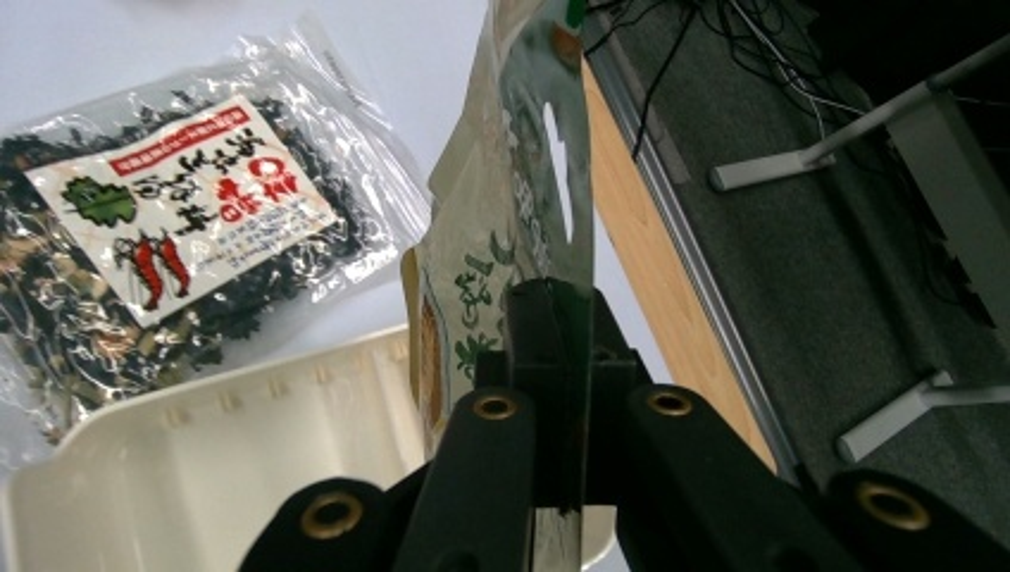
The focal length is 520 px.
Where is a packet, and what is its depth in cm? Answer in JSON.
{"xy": [213, 196], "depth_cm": 29.7}
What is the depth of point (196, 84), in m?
0.321
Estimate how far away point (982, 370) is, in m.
1.646
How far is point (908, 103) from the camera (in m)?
1.277
